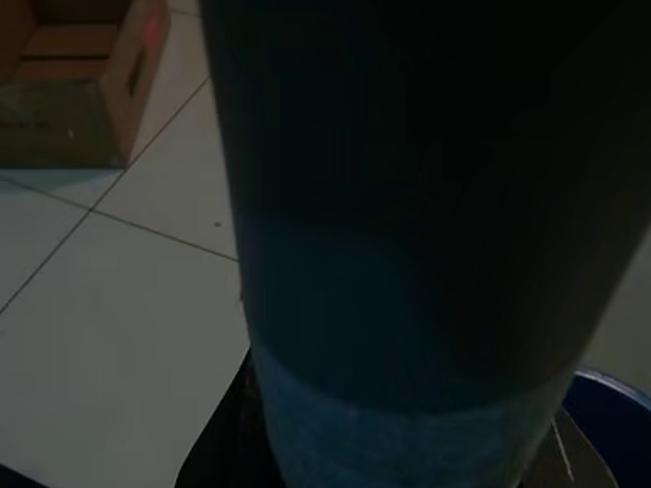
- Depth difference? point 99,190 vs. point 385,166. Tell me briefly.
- About 104.7 cm.
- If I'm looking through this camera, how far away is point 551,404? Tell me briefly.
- Around 5.7 cm.
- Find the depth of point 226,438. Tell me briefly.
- Around 7.1 cm.
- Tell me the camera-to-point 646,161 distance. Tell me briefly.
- I'd estimate 4.6 cm.
